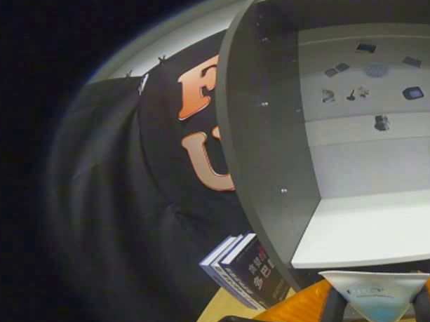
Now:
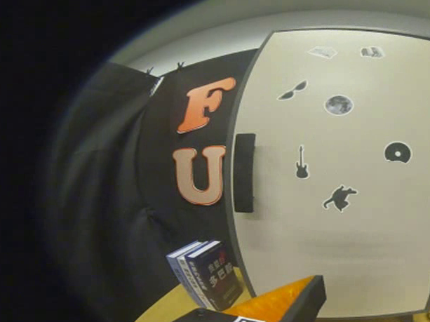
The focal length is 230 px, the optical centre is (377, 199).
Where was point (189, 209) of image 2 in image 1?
[216, 197]
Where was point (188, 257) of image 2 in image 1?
[222, 263]
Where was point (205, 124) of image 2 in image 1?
[206, 104]
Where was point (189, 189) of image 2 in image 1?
[210, 175]
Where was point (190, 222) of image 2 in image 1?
[222, 211]
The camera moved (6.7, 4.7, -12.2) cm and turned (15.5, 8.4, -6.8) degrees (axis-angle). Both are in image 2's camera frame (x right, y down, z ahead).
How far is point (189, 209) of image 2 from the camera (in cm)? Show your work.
In image 1: (216, 197)
Lens distortion: too large to triangulate
Depth ~ 73.7 cm
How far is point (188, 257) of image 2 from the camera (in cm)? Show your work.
In image 1: (222, 263)
Lens distortion: too large to triangulate
Depth ~ 41.4 cm
